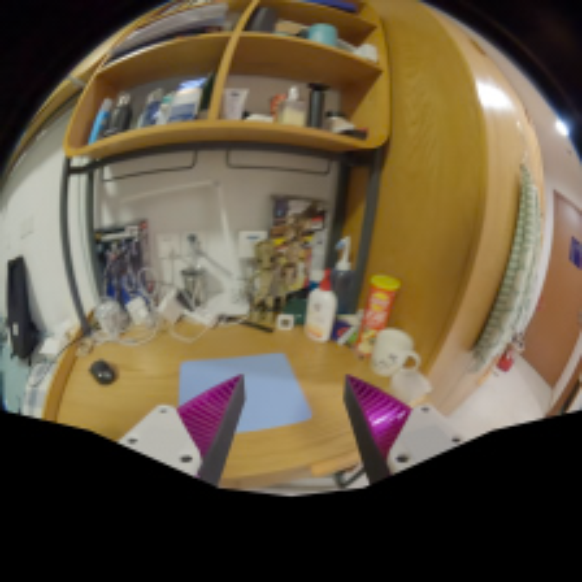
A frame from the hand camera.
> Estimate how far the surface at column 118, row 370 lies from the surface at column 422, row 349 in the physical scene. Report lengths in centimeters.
As the crow flies, the surface at column 422, row 349 to the surface at column 118, row 370 is 76.6 cm.
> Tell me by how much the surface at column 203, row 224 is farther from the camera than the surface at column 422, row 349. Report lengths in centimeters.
Behind the surface at column 422, row 349, at a greater camera distance, sits the surface at column 203, row 224, by 21.3 cm.
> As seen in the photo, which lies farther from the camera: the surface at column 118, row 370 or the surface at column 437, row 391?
Of the surface at column 118, row 370 and the surface at column 437, row 391, the more distant from the viewpoint is the surface at column 437, row 391.
